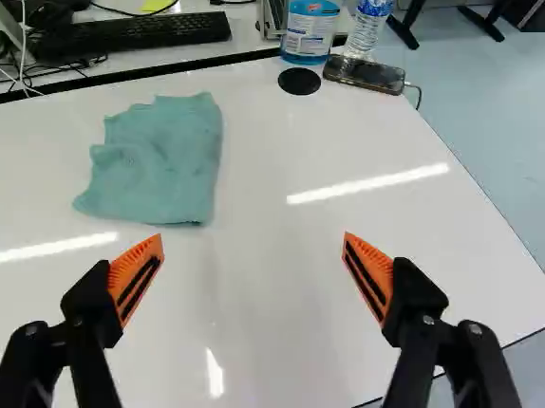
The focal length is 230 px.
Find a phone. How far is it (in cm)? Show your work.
Position in the image: (353, 71)
Opposite edges: (325, 64), (404, 83)
Size in the image = sqrt((404 - 325)^2 + (83 - 64)^2) = 81 px
Real size: about 16.2 cm
Distance from the camera = focal length * real size / size in the image = 230 * 16.2 / 81 = 46.0 cm
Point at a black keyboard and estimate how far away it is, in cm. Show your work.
Position in the image: (147, 32)
Opposite edges: (31, 46), (228, 22)
Size in the image = sqrt((228 - 31)^2 + (46 - 22)^2) = 198 px
Real size: about 44.2 cm
Distance from the camera = focal length * real size / size in the image = 230 * 44.2 / 198 = 51.3 cm
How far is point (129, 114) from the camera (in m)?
0.41
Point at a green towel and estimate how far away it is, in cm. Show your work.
Position in the image: (158, 160)
Opposite edges: (92, 146), (218, 163)
Size in the image = sqrt((218 - 92)^2 + (163 - 146)^2) = 127 px
Real size: about 19.5 cm
Distance from the camera = focal length * real size / size in the image = 230 * 19.5 / 127 = 35.3 cm
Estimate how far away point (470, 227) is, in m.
0.32
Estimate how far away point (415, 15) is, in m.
1.81
